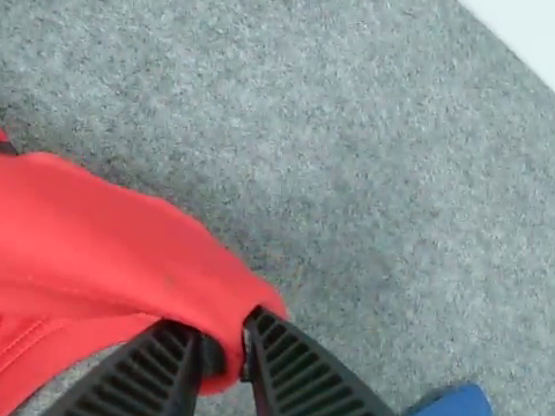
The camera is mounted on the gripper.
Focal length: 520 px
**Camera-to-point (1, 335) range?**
218mm.

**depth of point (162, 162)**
281mm.

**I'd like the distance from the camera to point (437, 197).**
355mm.

